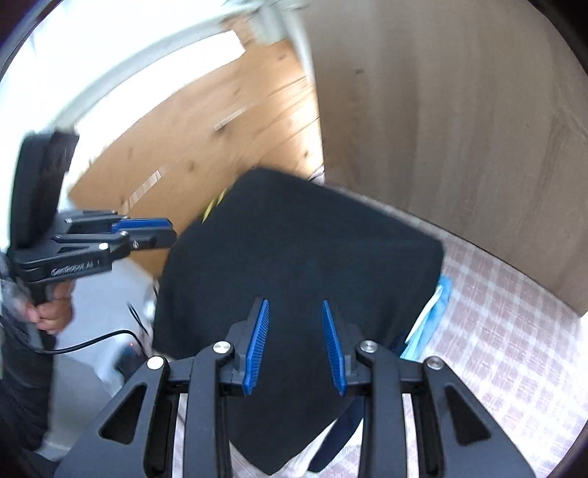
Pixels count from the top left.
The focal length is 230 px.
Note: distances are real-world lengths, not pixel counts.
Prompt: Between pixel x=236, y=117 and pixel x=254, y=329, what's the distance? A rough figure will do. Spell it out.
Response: Thirty-four centimetres

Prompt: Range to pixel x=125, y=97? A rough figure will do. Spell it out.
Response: Twenty centimetres

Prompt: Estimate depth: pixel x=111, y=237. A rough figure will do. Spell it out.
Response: Twelve centimetres

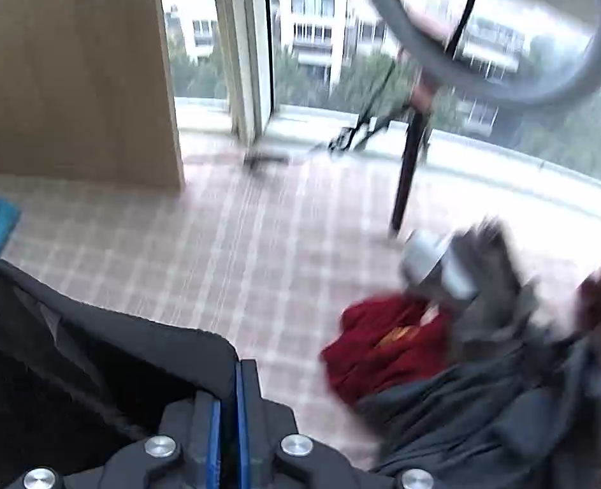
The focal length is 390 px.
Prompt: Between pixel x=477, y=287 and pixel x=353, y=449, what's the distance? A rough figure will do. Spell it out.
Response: Twenty-one centimetres

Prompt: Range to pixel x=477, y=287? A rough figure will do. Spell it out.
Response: Thirty-eight centimetres

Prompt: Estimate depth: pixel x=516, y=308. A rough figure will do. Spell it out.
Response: Thirty-five centimetres

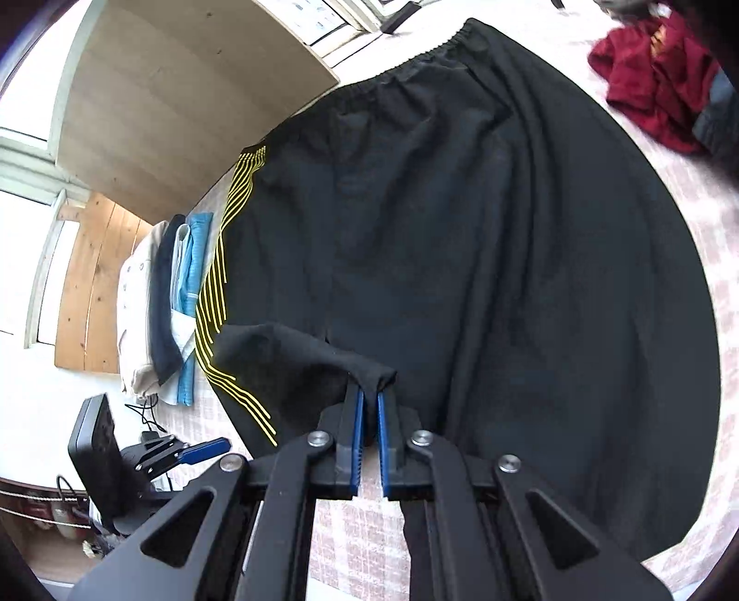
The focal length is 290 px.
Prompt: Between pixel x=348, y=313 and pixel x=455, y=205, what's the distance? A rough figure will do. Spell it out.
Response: Ten centimetres

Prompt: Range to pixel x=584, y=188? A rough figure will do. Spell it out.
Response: Thirteen centimetres

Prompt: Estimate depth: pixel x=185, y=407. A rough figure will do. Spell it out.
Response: Thirty-six centimetres

